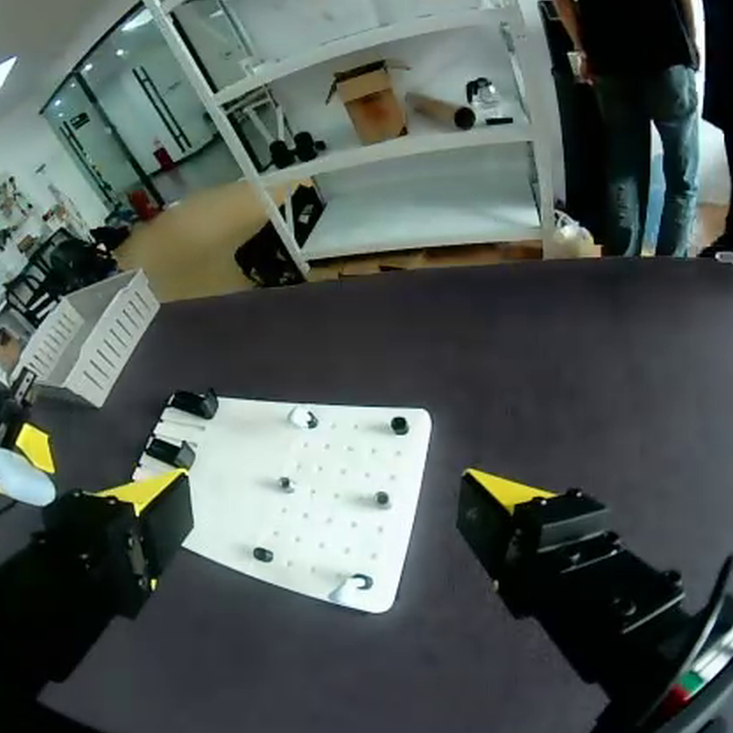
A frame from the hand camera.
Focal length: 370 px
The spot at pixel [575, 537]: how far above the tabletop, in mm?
about 177 millimeters
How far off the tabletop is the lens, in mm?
about 262 millimeters
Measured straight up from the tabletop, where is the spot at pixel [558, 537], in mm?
about 180 millimeters
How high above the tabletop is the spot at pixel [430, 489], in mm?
about 0 millimeters
